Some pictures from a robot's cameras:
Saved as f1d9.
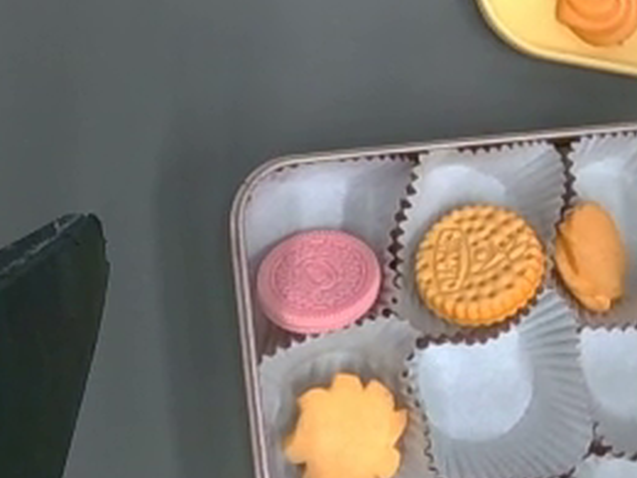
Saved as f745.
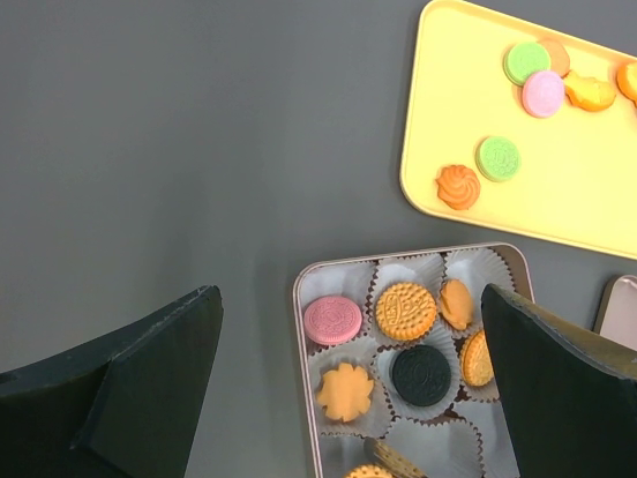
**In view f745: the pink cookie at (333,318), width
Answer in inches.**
1.7

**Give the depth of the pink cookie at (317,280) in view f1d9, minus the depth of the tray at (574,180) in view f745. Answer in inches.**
-4.1

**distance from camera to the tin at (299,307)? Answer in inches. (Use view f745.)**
13.0

